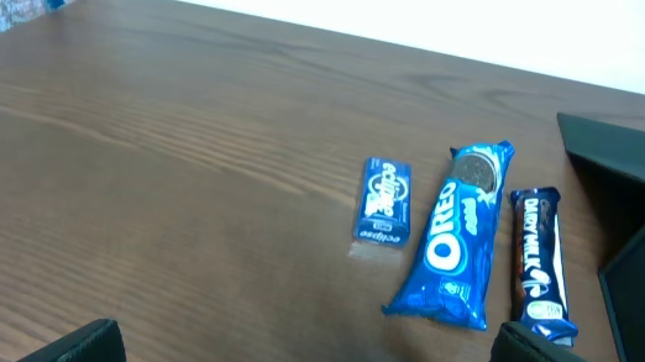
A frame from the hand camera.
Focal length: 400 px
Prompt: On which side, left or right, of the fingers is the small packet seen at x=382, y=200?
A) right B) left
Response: A

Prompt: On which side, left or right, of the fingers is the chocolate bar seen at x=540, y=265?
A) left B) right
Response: B

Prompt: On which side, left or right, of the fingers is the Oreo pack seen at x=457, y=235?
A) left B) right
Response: B

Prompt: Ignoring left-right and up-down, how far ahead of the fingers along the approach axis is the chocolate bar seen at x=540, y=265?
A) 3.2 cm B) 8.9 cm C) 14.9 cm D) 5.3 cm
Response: C

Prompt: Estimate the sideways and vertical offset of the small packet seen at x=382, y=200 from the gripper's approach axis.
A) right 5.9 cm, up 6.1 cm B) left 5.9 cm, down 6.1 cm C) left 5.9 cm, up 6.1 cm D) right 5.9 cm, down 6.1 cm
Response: D

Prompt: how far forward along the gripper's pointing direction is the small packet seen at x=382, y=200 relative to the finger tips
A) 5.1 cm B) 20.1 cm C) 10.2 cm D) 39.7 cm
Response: B

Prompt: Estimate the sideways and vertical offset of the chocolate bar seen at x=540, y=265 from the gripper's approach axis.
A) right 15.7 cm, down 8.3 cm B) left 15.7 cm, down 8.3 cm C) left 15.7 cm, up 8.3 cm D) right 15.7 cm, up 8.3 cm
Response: A

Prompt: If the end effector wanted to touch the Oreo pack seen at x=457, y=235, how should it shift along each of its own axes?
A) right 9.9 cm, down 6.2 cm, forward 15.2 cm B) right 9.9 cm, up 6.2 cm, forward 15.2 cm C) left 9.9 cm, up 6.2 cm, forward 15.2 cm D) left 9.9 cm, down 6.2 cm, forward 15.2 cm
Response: A

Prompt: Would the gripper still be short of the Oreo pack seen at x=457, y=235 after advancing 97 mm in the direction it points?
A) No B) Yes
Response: B

